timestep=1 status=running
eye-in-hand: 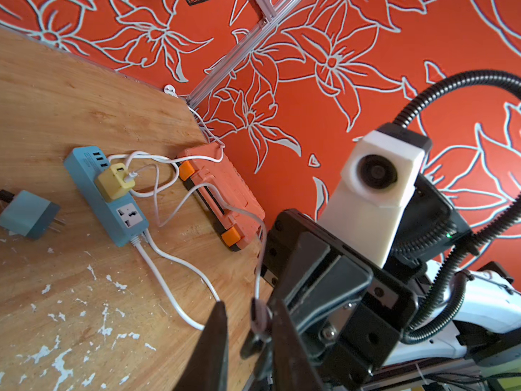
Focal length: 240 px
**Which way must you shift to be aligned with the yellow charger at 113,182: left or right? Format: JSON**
{"answer": "left"}

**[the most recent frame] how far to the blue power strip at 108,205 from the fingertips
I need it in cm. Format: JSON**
{"answer_cm": 34.7}

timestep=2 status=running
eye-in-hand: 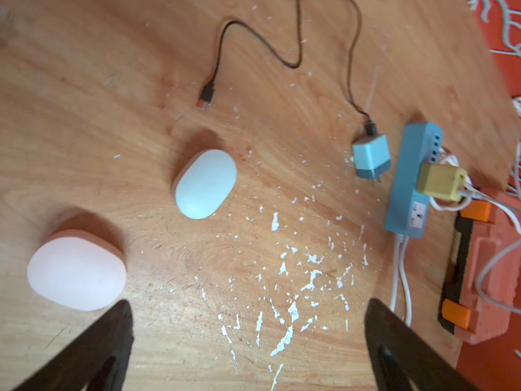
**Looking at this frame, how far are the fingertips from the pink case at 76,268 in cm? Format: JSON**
{"answer_cm": 13.4}

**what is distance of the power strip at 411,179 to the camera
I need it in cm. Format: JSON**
{"answer_cm": 34.7}

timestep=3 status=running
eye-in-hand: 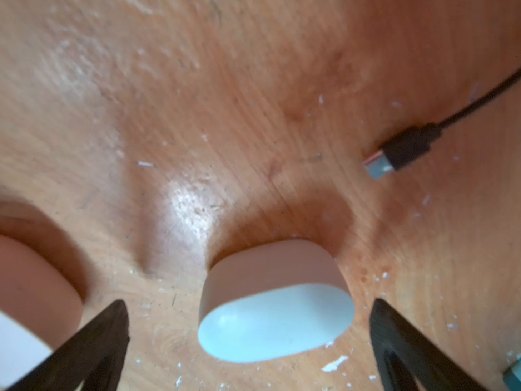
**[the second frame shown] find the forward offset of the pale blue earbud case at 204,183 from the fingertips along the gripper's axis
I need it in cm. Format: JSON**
{"answer_cm": 11.0}

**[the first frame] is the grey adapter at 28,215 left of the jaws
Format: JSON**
{"answer": true}

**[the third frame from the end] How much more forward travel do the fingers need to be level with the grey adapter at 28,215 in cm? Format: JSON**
{"answer_cm": 17.1}

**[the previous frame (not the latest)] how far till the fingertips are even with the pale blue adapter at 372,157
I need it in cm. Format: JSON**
{"answer_cm": 21.3}

